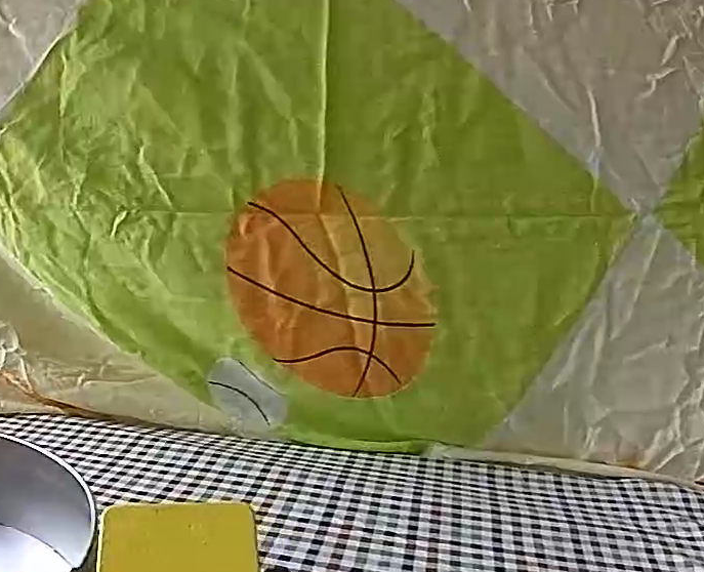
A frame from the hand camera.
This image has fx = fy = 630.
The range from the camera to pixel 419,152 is 447mm.
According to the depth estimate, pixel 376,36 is 439mm from the camera.
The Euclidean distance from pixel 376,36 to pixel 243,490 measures 337mm.
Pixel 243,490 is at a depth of 407mm.
